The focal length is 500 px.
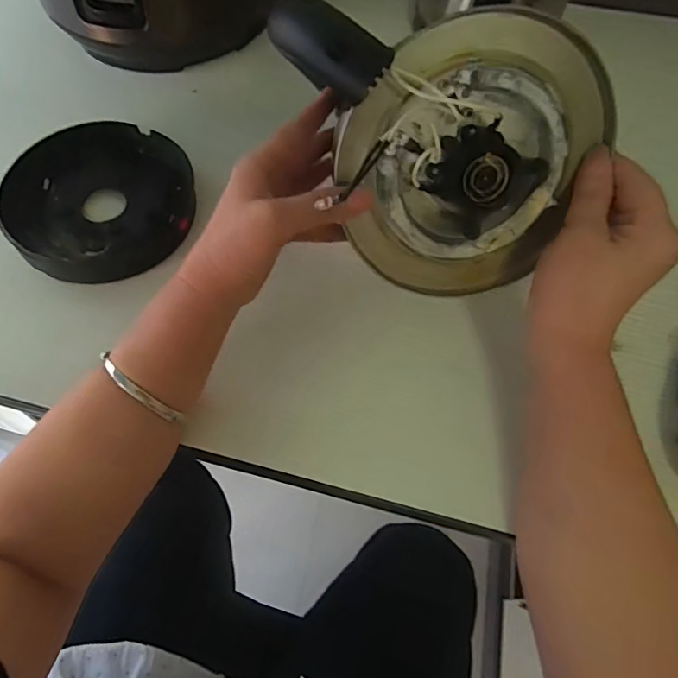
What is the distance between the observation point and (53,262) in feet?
1.14

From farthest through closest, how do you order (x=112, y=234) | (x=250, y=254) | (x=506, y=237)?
(x=112, y=234)
(x=506, y=237)
(x=250, y=254)

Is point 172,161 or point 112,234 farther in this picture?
point 172,161

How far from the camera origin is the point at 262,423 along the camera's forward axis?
0.34 metres

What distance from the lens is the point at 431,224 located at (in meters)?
0.31

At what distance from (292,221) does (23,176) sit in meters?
0.28

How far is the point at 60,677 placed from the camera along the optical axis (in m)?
0.40

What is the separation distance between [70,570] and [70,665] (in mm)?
226

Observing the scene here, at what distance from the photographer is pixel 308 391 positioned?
1.163ft

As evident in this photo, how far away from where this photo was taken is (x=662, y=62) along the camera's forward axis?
57.6 centimetres

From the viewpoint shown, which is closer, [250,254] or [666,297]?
[250,254]

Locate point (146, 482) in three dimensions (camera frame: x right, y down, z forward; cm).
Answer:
(-11.9, 8.7, 29.2)

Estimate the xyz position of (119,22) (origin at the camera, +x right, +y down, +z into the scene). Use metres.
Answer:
(-0.204, -0.292, 0.433)

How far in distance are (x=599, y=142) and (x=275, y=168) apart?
0.610 feet

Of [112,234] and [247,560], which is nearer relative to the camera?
[112,234]

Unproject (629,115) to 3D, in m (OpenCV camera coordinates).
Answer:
(0.278, -0.220, 0.527)

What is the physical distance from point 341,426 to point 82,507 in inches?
6.76

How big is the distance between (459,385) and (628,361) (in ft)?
0.47

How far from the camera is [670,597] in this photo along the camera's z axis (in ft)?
0.91

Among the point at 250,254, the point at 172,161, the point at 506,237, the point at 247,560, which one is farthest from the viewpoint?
the point at 247,560

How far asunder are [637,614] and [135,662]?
15.51 inches

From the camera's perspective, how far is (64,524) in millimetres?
267

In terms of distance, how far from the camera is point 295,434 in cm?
34.6
